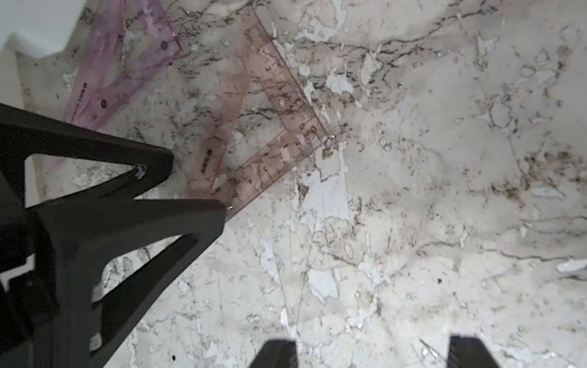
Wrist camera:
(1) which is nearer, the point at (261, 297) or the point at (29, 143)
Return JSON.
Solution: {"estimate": "point at (29, 143)"}
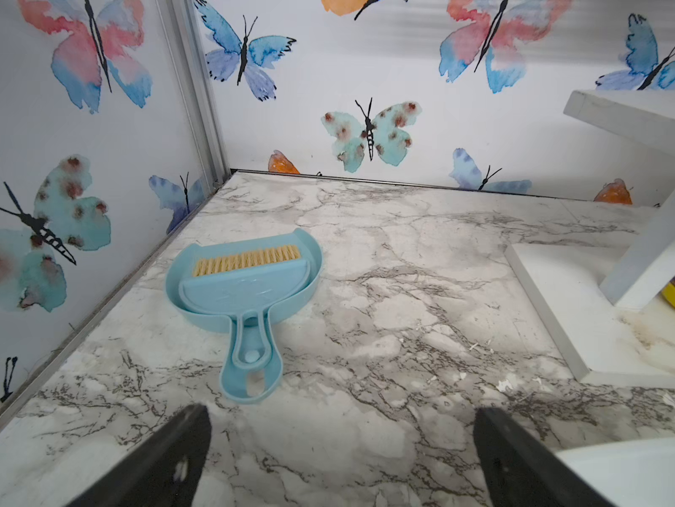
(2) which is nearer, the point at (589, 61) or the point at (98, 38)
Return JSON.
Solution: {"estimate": "point at (98, 38)"}
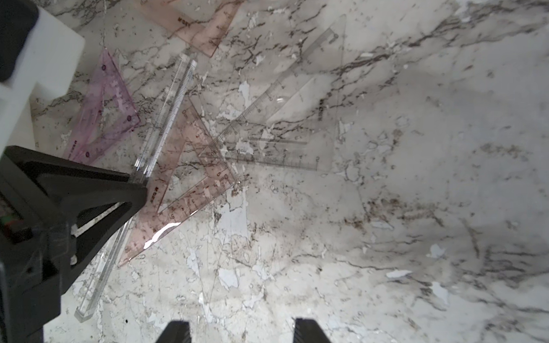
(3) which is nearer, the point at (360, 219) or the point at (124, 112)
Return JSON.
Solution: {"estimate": "point at (360, 219)"}
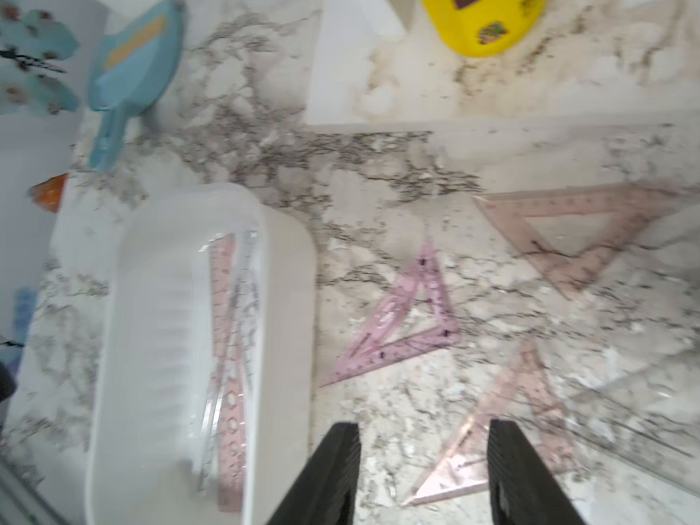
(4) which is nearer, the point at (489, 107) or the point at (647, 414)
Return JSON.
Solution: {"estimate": "point at (647, 414)"}
